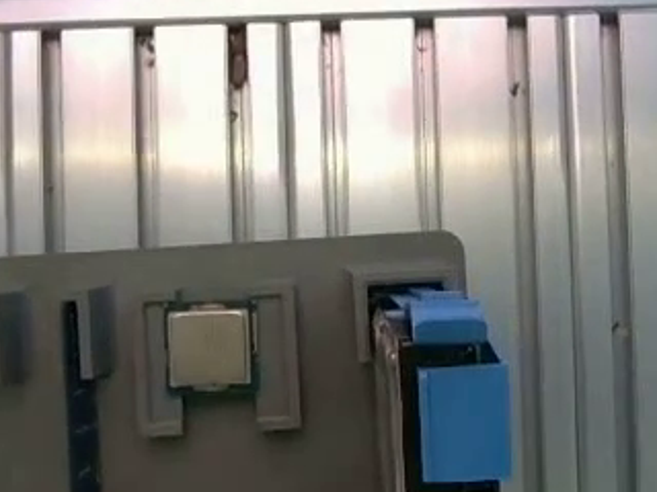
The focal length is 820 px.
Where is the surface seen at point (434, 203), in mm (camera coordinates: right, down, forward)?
(45, -18, 346)

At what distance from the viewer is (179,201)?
1.137 ft

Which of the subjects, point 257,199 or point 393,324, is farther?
point 257,199

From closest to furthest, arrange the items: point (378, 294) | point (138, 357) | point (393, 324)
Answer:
1. point (393, 324)
2. point (378, 294)
3. point (138, 357)

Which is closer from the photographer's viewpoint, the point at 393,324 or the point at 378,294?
the point at 393,324

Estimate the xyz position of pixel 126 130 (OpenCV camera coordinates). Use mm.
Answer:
(-86, -49, 348)

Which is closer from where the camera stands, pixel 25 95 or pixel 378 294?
pixel 378 294

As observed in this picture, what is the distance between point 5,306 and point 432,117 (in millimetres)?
191

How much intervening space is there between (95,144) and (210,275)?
0.076 meters

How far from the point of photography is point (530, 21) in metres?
0.345

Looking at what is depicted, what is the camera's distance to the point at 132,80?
1.142 ft

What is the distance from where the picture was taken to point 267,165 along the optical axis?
0.346m

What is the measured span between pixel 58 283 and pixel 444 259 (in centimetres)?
16.0

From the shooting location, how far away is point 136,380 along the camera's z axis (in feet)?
1.083

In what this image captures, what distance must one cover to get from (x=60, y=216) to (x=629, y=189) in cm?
24.3

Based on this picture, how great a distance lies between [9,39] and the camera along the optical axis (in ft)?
1.147

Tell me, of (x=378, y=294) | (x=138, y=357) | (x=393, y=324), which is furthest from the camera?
(x=138, y=357)

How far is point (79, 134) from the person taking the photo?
348mm

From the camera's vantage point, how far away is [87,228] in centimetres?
34.7

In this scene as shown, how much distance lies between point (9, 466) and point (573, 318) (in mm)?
244

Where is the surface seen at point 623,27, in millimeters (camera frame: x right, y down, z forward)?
(127, -94, 344)

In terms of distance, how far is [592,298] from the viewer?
34.4 centimetres
